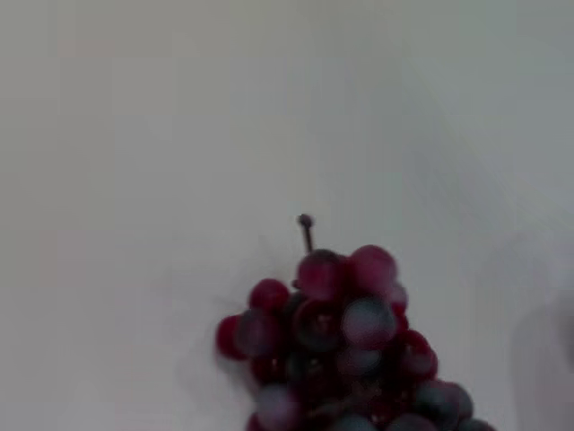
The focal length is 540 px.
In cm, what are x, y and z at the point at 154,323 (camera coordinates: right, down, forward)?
(-5.2, 4.4, 22.5)

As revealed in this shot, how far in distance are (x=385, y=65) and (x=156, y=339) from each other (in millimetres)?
225

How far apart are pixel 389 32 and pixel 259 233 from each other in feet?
0.623

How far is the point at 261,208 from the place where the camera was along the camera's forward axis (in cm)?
26.7

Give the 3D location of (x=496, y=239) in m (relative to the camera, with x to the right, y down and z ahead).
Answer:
(0.109, 0.011, 0.278)

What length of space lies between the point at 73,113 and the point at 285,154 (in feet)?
0.374

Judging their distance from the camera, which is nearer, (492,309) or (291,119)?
(492,309)

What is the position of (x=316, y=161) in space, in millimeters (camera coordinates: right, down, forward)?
(19, -30, 291)

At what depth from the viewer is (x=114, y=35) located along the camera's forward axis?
0.333 m

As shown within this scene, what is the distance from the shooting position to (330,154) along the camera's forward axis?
29.5cm

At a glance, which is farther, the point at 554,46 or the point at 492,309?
the point at 554,46

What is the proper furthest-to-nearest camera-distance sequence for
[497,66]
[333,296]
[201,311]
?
[497,66], [201,311], [333,296]

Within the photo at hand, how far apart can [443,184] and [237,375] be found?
6.00 inches

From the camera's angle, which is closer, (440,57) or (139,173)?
(139,173)

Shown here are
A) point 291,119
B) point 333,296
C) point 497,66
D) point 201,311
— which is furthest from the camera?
point 497,66

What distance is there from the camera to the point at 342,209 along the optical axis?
274 mm

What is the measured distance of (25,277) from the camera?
23.0 cm

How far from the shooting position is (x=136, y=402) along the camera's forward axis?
8.15 inches

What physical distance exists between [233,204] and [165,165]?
1.62 inches

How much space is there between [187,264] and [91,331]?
0.158 ft

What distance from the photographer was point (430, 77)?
34.6 cm

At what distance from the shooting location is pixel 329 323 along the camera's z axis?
0.189 meters

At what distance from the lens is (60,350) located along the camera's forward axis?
21.4cm
